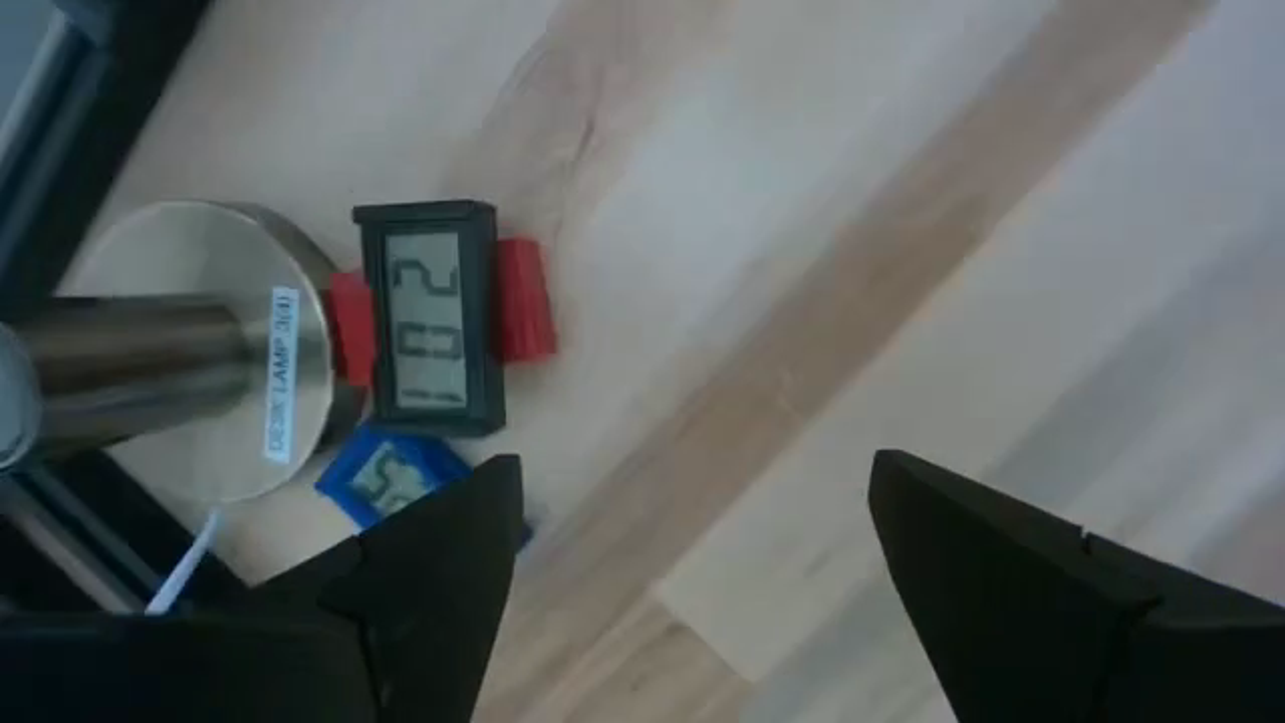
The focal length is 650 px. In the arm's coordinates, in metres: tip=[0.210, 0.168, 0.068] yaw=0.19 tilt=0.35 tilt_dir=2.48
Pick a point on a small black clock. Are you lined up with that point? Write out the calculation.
Small black clock: at (426, 239)
Spot straight below the gripper: (750, 408)
Offset right in the picture ≈ -0.082 m
Offset up in the picture ≈ 0.047 m
Picture right, in the arm's axes = (cos(yaw), sin(yaw)) = (cos(0.19), sin(0.19)) = (0.982, 0.189)
Picture up, in the arm's axes = (-sin(yaw), cos(yaw)) = (-0.189, 0.982)
Move = offset right · picture right + offset up · picture up = -0.082 · (0.982, 0.189) + 0.047 · (-0.189, 0.982) = (-0.089, 0.031) m
Target = tip + move = (0.210, 0.168) + (-0.089, 0.031) = (0.121, 0.199) m
Distance to move = √((-0.089)² + 0.031²) = 0.094 m
Lined up (within 0.02 m)? 0.094 ≥ 0.02, so no
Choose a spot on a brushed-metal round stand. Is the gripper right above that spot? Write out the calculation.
Brushed-metal round stand: at (145, 352)
Spot straight below the gripper: (750, 408)
Offset right in the picture ≈ -0.164 m
Offset up in the picture ≈ 0.017 m
Picture right, in the arm's axes = (cos(yaw), sin(yaw)) = (cos(0.19), sin(0.19)) = (0.982, 0.189)
Picture up, in the arm's axes = (-sin(yaw), cos(yaw)) = (-0.189, 0.982)
Move = offset right · picture right + offset up · picture up = -0.164 · (0.982, 0.189) + 0.017 · (-0.189, 0.982) = (-0.164, -0.014) m
Target = tip + move = (0.210, 0.168) + (-0.164, -0.014) = (0.046, 0.154) m
Distance to move = √((-0.164)² + (-0.014)²) = 0.165 m
Lined up (within 0.02 m)? 0.165 ≥ 0.02, so no
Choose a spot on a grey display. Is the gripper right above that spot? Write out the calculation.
Grey display: at (426, 308)
Spot straight below the gripper: (750, 408)
Offset right in the picture ≈ -0.083 m
Offset up in the picture ≈ 0.029 m
Picture right, in the arm's axes = (cos(yaw), sin(yaw)) = (cos(0.19), sin(0.19)) = (0.982, 0.189)
Picture up, in the arm's axes = (-sin(yaw), cos(yaw)) = (-0.189, 0.982)
Move = offset right · picture right + offset up · picture up = -0.083 · (0.982, 0.189) + 0.029 · (-0.189, 0.982) = (-0.087, 0.013) m
Target = tip + move = (0.210, 0.168) + (-0.087, 0.013) = (0.123, 0.181) m
Distance to move = √((-0.087)² + 0.013²) = 0.088 m
Lined up (within 0.02 m)? 0.088 ≥ 0.02, so no
